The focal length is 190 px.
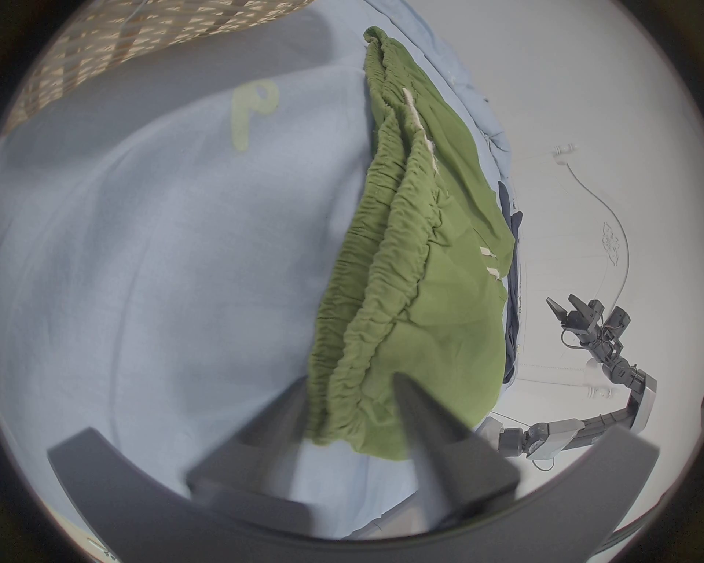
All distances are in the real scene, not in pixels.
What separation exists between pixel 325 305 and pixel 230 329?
0.149ft

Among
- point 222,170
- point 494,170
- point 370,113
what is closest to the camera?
point 222,170

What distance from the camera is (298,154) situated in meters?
0.085

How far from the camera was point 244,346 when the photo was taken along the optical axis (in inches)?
2.74

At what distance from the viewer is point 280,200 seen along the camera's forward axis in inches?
3.16

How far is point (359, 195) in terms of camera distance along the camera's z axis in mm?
112

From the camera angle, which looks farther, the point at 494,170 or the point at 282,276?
the point at 494,170

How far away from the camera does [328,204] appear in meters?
0.097

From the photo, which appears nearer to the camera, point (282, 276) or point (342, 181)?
point (282, 276)

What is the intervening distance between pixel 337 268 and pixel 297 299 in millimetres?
27

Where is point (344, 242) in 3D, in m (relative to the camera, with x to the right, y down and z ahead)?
(-0.003, -0.021, 0.101)

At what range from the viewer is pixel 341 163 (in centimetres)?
10.3

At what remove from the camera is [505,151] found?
621 millimetres

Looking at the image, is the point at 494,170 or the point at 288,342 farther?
the point at 494,170

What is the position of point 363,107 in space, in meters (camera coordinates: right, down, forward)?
(0.010, -0.140, 0.118)

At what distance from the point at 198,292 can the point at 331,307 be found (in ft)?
0.198

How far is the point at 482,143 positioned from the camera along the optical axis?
0.499m

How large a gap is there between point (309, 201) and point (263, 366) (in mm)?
81

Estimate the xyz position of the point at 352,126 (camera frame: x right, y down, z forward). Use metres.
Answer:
(0.001, -0.108, 0.110)

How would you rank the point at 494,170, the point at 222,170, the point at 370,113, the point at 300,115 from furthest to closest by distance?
the point at 494,170 > the point at 370,113 > the point at 300,115 > the point at 222,170

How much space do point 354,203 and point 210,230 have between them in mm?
79

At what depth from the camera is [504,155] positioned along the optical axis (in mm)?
627

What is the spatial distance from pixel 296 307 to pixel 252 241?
35 mm
